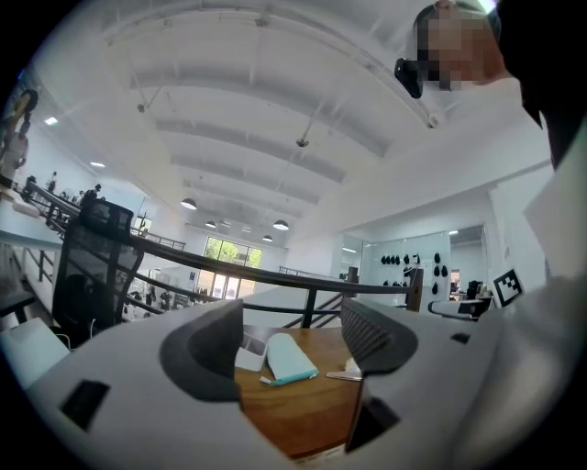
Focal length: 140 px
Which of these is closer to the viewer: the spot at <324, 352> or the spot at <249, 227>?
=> the spot at <324, 352>
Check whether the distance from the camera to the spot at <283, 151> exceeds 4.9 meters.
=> no
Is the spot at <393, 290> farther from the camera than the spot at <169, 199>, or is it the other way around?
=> the spot at <169, 199>
